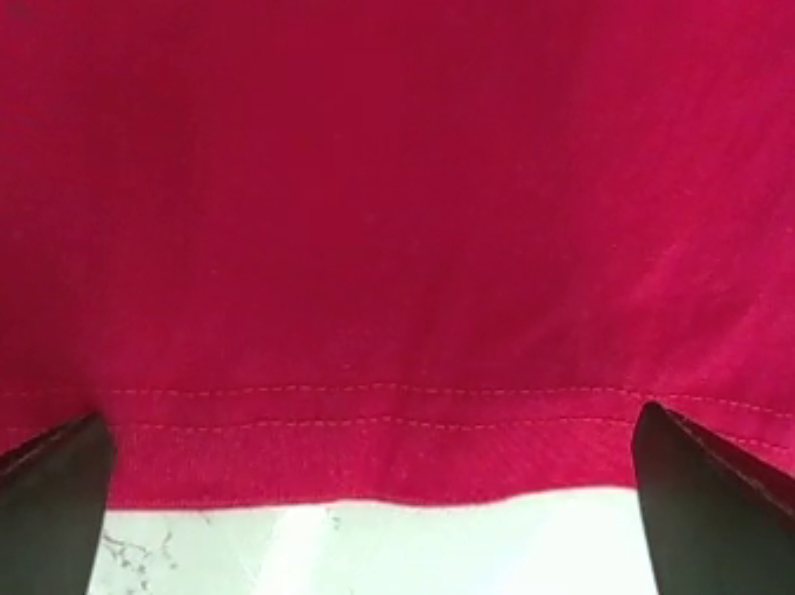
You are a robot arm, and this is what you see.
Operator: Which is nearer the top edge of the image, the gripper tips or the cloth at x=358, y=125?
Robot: the cloth at x=358, y=125
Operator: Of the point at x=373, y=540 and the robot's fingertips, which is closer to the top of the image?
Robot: the robot's fingertips
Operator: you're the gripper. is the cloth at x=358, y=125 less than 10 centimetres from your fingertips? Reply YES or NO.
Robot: YES
